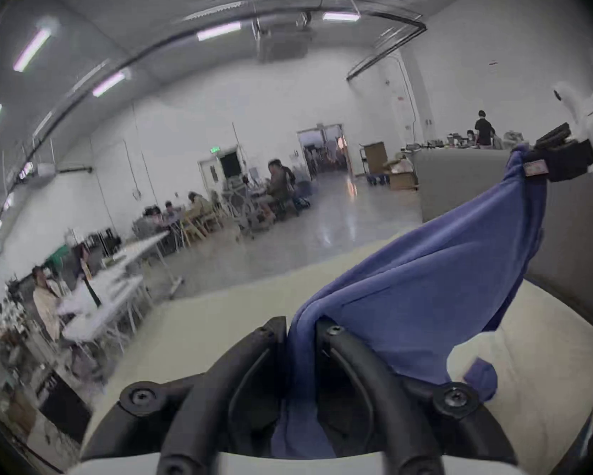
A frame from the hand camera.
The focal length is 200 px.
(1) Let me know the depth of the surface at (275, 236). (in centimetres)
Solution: Close to 350.8 cm.
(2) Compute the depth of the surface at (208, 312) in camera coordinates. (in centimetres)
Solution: Around 100.4 cm.
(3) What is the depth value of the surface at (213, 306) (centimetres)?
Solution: Maybe 105.4 cm.
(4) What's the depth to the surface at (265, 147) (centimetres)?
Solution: 611.6 cm from the camera.
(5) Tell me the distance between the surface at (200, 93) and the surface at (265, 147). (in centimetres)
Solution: Close to 303.1 cm.
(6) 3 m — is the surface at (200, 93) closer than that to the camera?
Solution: No.
